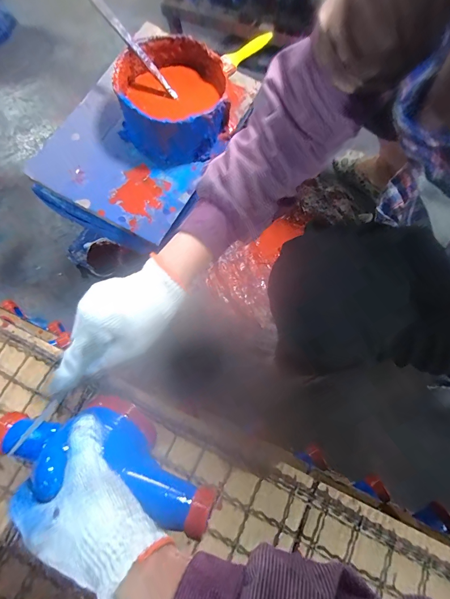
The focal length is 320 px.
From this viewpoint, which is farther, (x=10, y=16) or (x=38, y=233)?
(x=10, y=16)

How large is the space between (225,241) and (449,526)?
0.50 m

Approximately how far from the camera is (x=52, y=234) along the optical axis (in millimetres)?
802

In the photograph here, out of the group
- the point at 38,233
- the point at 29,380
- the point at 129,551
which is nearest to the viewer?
the point at 129,551

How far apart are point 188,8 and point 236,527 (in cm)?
110.8

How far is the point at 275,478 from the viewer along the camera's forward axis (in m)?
0.34

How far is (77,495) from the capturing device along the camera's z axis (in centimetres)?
23.1

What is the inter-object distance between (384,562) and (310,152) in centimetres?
41.8

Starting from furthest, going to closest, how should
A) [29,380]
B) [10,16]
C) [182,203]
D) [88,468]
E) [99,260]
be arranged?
1. [10,16]
2. [99,260]
3. [182,203]
4. [29,380]
5. [88,468]

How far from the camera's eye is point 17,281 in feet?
2.51

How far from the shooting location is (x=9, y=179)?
0.85m

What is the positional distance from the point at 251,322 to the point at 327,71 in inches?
19.02

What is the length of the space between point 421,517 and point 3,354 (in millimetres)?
611

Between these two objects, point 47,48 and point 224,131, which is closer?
point 224,131

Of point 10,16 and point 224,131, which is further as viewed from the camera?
point 10,16

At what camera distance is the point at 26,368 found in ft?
1.28

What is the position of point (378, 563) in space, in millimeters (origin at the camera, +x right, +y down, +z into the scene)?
(153, 262, 316)

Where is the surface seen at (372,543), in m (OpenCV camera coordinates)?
(0.149, 0.249, 0.323)

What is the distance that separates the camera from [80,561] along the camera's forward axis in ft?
0.72

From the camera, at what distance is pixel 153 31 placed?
1.882ft

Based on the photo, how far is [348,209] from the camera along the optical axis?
2.421 ft

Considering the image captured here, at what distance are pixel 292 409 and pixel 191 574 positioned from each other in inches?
18.64

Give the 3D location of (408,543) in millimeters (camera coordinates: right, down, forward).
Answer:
(187, 249, 324)
